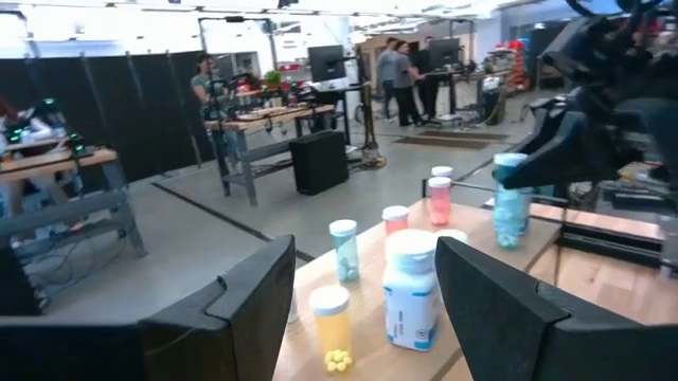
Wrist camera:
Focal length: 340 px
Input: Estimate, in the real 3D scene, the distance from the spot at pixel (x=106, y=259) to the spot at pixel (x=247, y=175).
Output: It's about 1.3 metres.
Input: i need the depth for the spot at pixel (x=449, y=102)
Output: 5.4 metres from the camera.
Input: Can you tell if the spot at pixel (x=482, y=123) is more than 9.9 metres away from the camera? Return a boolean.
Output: false
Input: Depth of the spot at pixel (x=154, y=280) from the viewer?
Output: The camera is 2.2 metres from the spot at pixel (x=154, y=280).
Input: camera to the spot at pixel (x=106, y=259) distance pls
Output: Around 2.6 metres.
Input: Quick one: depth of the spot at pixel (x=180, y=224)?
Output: Estimated at 3.1 metres.
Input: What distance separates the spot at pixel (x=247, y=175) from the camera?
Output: That's 3.3 metres.
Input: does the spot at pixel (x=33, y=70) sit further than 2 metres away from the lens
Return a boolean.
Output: true
